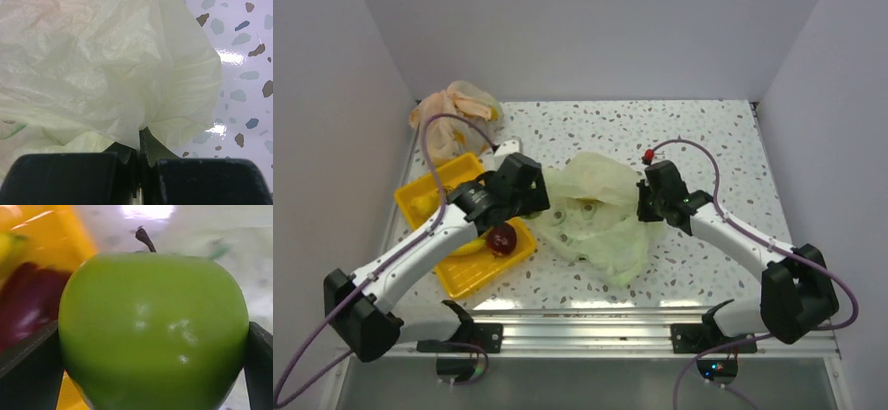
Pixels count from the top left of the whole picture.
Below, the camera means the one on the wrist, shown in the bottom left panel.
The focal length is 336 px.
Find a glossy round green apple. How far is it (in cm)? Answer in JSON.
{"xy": [153, 339], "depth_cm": 10.4}
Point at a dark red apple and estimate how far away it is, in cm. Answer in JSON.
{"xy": [25, 313], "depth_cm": 23.7}
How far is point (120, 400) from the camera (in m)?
0.112
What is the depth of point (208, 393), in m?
0.115
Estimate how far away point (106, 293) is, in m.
0.109
